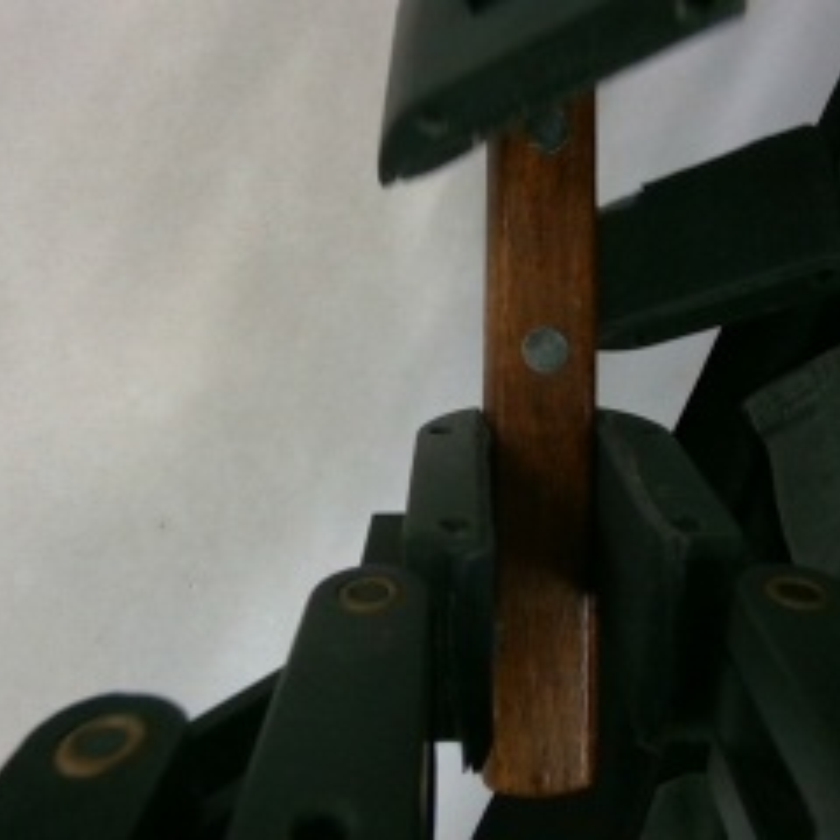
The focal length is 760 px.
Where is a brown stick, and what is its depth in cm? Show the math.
Location: (540, 183)
Endpoints: (539, 152), (539, 792)
Span in the image = 792 - 152 = 640 px
Real span ≈ 7.5 cm
Distance from the camera = focal length · real span / span in the image = 760 · 7.5 / 640 = 8.9 cm
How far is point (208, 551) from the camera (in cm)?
15.4
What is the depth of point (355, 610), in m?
0.062
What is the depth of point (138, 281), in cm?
15.0
